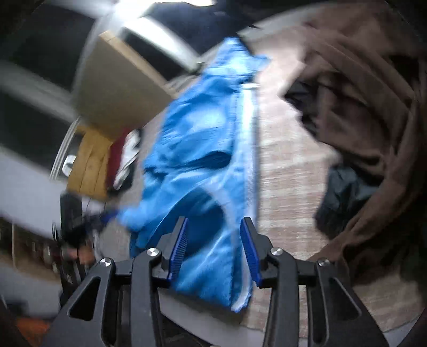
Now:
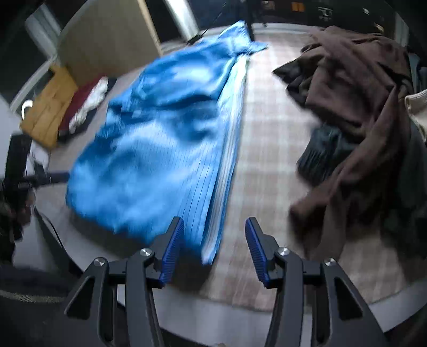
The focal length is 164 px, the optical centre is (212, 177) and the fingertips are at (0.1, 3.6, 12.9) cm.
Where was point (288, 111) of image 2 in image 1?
[303, 148]
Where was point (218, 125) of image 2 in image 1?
[238, 183]
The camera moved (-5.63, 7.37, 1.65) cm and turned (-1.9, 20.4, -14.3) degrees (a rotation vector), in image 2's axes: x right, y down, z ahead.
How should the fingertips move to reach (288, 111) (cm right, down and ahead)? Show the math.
Same point in image 1: (303, 148)
Lens distortion: too large to triangulate
Depth by eye ≈ 20.9 cm
Right of the camera ≈ 11.1 cm
Down from the camera ≈ -9.7 cm
From the fingertips = (right, down, depth) - fingertips = (11.1, -9.7, 20.9) - (0.1, 3.6, 12.9) = (11.0, -13.3, 8.0) cm
Would the fingertips close on that exact spot? no
